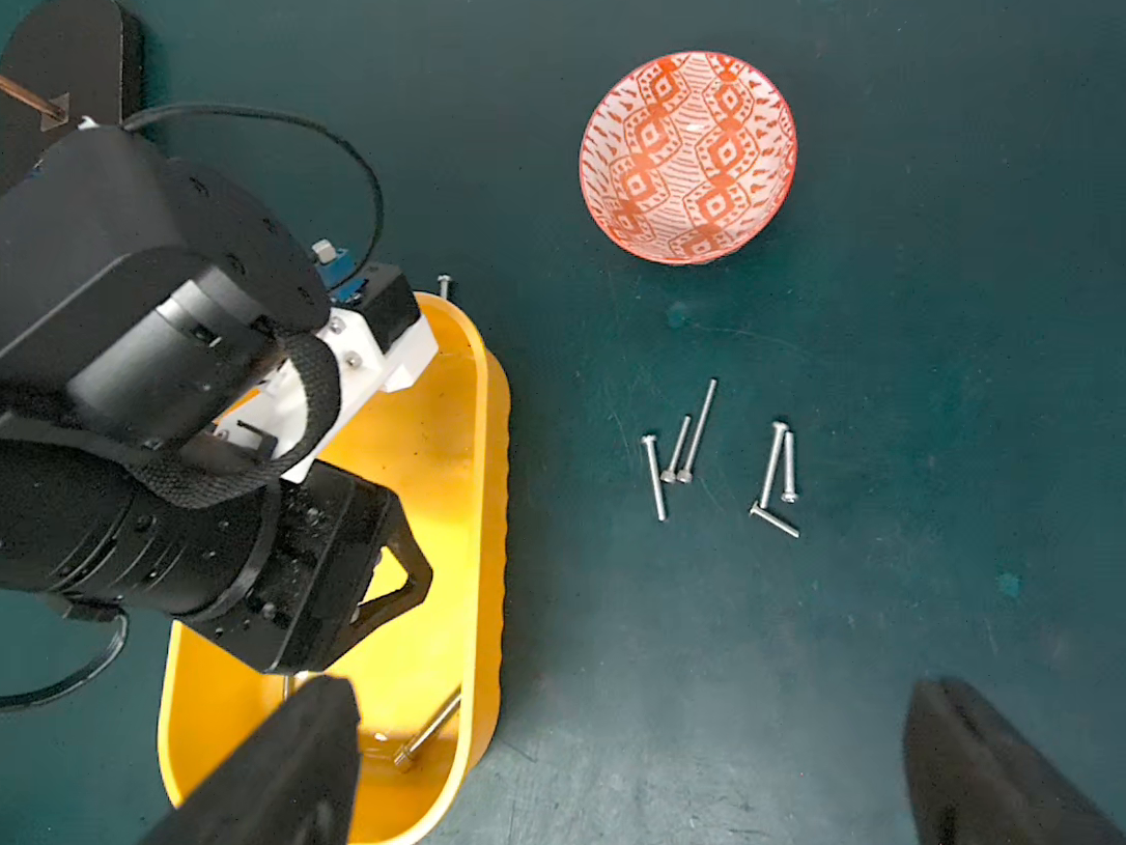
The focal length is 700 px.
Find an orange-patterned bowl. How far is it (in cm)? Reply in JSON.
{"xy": [690, 142], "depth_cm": 42.2}
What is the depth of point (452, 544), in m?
0.400
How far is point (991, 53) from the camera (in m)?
0.419
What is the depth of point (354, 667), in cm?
39.2
